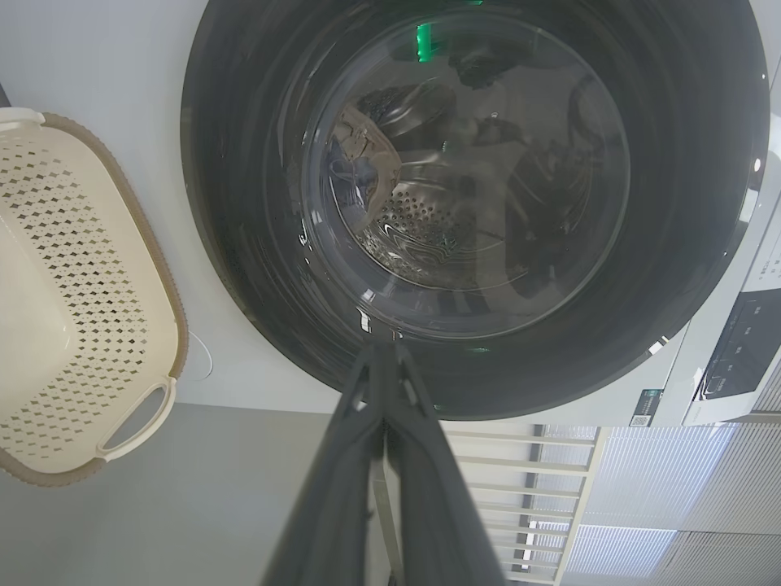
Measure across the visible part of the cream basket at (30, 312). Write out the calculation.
Physical size ≈ 29.1 cm
Endpoints: (30, 111), (30, 483)
Apparent size = 483 - 111 = 372 px
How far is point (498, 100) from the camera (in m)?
0.343
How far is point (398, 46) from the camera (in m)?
0.321
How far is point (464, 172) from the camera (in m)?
0.385
